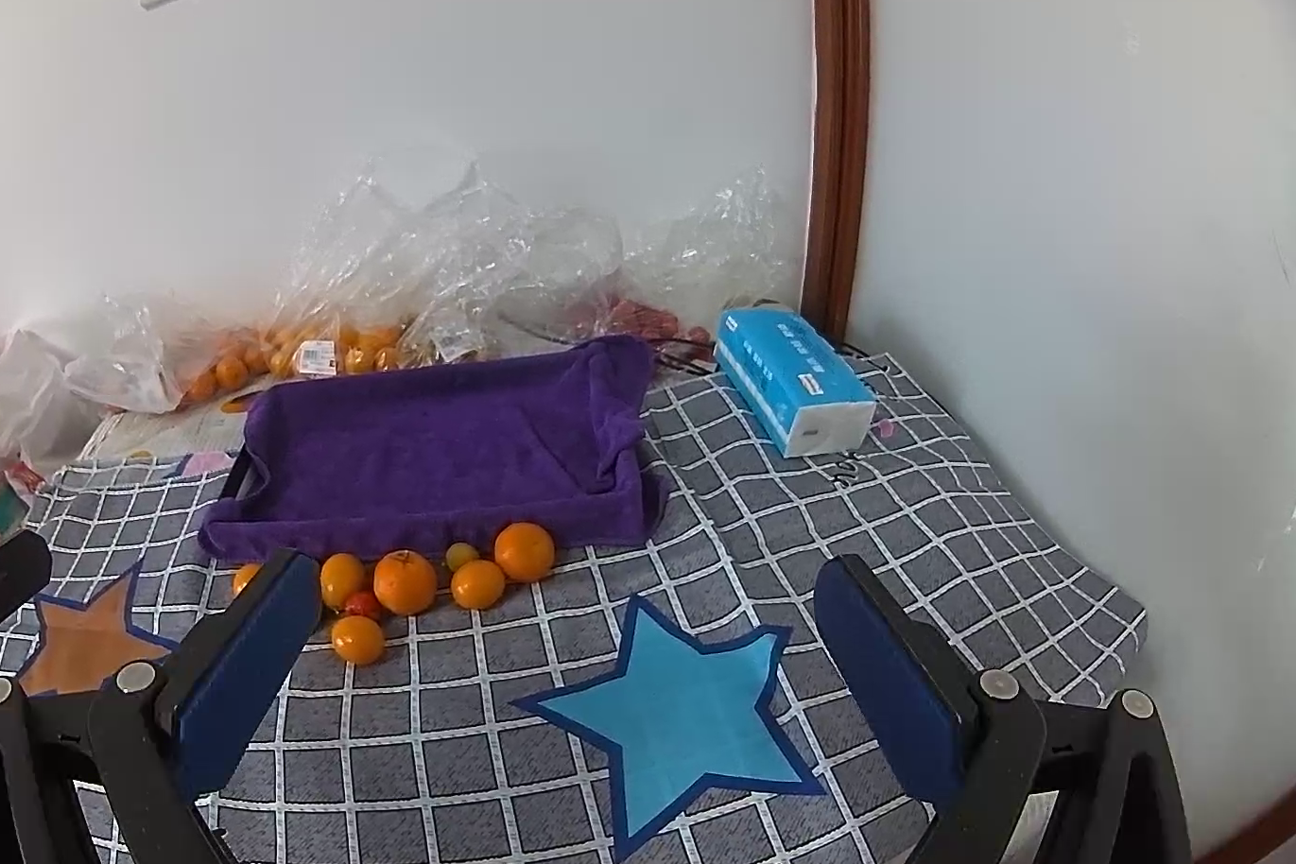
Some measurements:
Tell me the distance from the camera to the oval orange fruit located at (480, 578).
35.0 cm

How far away does the blue tissue pack located at (805, 395) sit from the point where this was shot?
43.2 cm

What's the grasp width for the small orange located at (522, 548)?
3.9 cm

